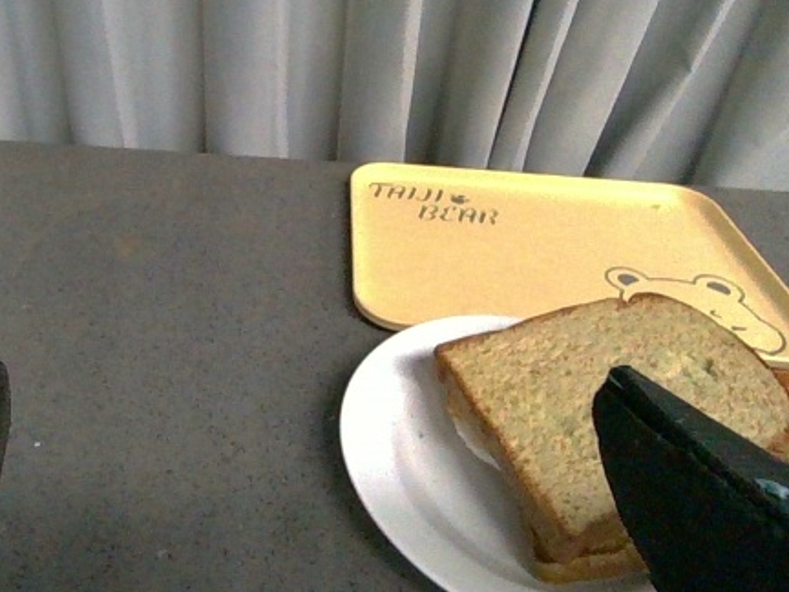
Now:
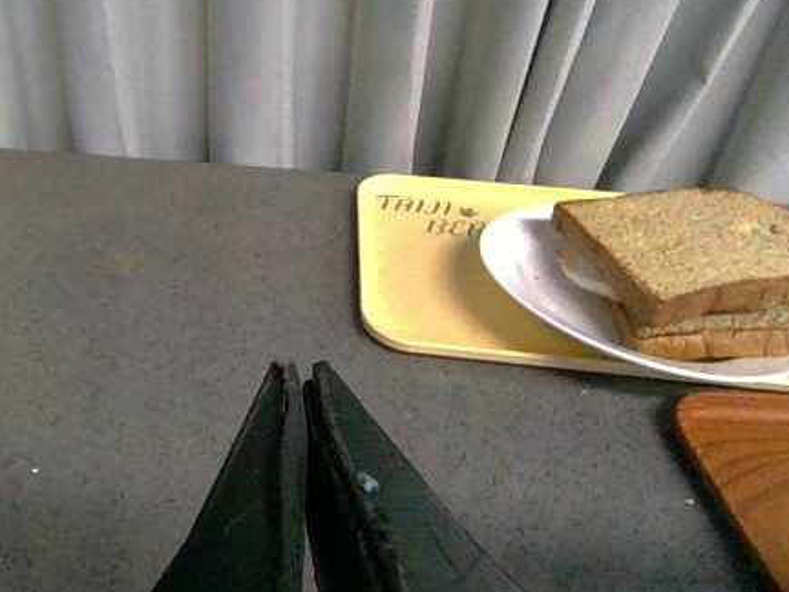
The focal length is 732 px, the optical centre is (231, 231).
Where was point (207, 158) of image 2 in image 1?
[203, 147]
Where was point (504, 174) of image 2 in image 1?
[496, 159]
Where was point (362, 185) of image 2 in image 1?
[355, 174]
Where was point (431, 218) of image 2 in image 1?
[423, 204]
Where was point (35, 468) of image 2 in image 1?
[37, 442]
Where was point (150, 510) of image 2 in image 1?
[149, 481]
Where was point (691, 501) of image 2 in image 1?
hidden
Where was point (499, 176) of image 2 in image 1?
[490, 161]
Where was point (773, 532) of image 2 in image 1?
hidden
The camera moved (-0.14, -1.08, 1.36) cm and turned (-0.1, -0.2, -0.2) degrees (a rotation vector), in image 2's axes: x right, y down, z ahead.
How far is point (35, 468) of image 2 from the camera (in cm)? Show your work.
In image 1: (37, 442)
Lens distortion: small
Corrected for the turn = (37, 442) rotated by (0.1, 0.2, 0.2) degrees = (39, 440)
Shift in y = 440 − 468 = -28 px
Pixels from centre = 440 − 231 = 209 px
Depth = (focal length × move down − pixels from centre × move ahead) / shift = (732 × (-1.08) − 209 × 1.36) / (-28) = (-790.56 − 284.24) / (-28) = -1074.8 / (-28) = 38.4 cm
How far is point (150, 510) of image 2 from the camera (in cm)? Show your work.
In image 1: (149, 481)
Lens distortion: small
Corrected for the turn = (149, 481) rotated by (0.1, 0.2, 0.2) degrees = (151, 479)
Shift in y = 479 − 510 = -31 px
Pixels from centre = 479 − 231 = 248 px
Depth = (focal length × move down − pixels from centre × move ahead) / shift = (732 × (-1.08) − 248 × 1.36) / (-31) = (-790.56 − 337.28) / (-31) = -1127.84 / (-31) = 36.4 cm
